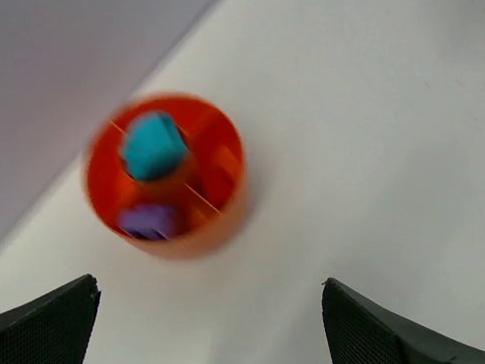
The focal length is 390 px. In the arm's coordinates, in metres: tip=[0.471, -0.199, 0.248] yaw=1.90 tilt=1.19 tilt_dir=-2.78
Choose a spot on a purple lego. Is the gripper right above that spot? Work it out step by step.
Purple lego: pixel (145, 221)
Where the gripper would land: (237, 329)
Error right in the picture ≈ -0.072 m
Error up in the picture ≈ 0.082 m
Picture right, in the arm's axes = (cos(yaw), sin(yaw)) = (cos(1.90), sin(1.90)) = (-0.323, 0.946)
Picture up, in the arm's axes = (-sin(yaw), cos(yaw)) = (-0.946, -0.323)
Move = error right · picture right + error up · picture up = -0.072 · (-0.323, 0.946) + 0.082 · (-0.946, -0.323) = (-0.054, -0.095) m
Target = tip + move = (0.471, -0.199) + (-0.054, -0.095) = (0.417, -0.294) m
Distance to move = √((-0.054)² + (-0.095)²) = 0.109 m
Lined up (within 0.02 m)? 0.109 ≥ 0.02, so no
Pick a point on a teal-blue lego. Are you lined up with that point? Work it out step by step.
Teal-blue lego: pixel (151, 146)
Where the gripper would land: (237, 329)
Error right in the picture ≈ -0.060 m
Error up in the picture ≈ 0.127 m
Picture right, in the arm's axes = (cos(yaw), sin(yaw)) = (cos(1.90), sin(1.90)) = (-0.323, 0.946)
Picture up, in the arm's axes = (-sin(yaw), cos(yaw)) = (-0.946, -0.323)
Move = error right · picture right + error up · picture up = -0.060 · (-0.323, 0.946) + 0.127 · (-0.946, -0.323) = (-0.101, -0.098) m
Target = tip + move = (0.471, -0.199) + (-0.101, -0.098) = (0.370, -0.297) m
Distance to move = √((-0.101)² + (-0.098)²) = 0.141 m
Lined up (within 0.02 m)? 0.141 ≥ 0.02, so no
